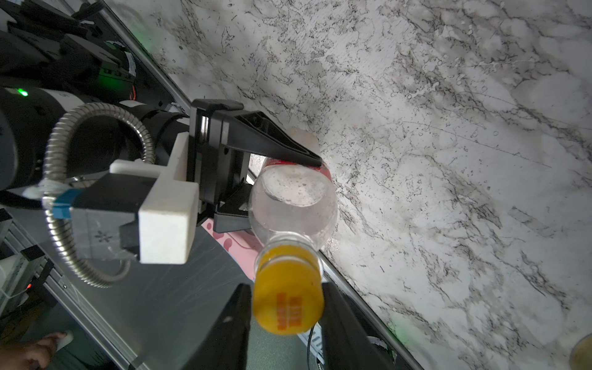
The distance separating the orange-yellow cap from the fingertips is 20 millimetres.
